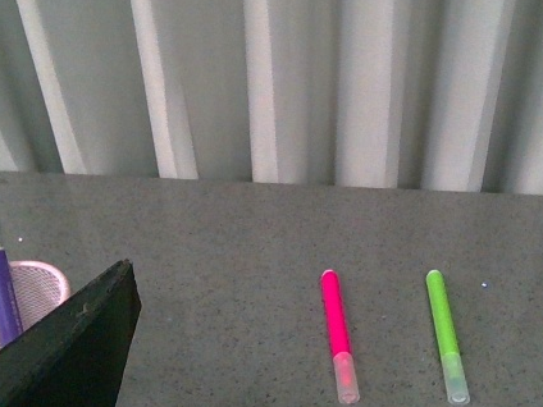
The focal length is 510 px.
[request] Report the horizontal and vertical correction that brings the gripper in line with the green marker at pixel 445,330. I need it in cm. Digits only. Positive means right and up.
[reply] +11.4, -26.1
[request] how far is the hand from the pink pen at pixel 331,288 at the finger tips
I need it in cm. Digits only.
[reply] 37.8
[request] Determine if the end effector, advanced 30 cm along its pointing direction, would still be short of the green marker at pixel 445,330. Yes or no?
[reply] No.
